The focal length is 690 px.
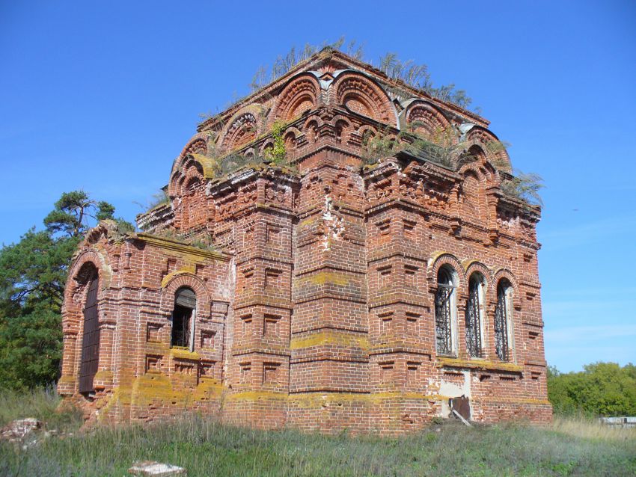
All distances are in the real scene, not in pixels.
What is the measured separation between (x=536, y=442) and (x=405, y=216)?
494cm

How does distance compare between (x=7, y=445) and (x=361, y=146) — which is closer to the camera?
(x=7, y=445)

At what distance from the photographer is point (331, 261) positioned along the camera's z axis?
13.7 m

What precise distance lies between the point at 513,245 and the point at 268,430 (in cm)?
767

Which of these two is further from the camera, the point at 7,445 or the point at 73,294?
the point at 73,294

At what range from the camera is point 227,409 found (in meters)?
13.4

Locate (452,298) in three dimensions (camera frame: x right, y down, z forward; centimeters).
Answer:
(288, 129, 1475)

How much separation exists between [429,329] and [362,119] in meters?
4.86

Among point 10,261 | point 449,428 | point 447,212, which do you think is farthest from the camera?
point 10,261

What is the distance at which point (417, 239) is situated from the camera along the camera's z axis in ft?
46.4

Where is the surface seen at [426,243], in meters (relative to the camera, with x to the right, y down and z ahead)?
(2.26, 0.10, 14.37)

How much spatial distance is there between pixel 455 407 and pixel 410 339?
174 centimetres

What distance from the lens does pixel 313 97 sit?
15.6 m

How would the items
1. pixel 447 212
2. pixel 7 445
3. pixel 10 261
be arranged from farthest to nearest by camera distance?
pixel 10 261 → pixel 447 212 → pixel 7 445

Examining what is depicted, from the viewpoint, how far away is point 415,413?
12852mm

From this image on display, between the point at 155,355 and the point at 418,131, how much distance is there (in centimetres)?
834

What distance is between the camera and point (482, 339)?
15.1 meters

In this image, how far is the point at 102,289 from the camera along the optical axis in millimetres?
13383

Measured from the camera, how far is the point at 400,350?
1312 cm

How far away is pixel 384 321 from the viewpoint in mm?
13656

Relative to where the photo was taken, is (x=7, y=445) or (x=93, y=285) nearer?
(x=7, y=445)

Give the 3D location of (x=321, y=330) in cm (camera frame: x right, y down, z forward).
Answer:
(7, 178, 1338)

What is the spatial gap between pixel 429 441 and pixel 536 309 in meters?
5.95
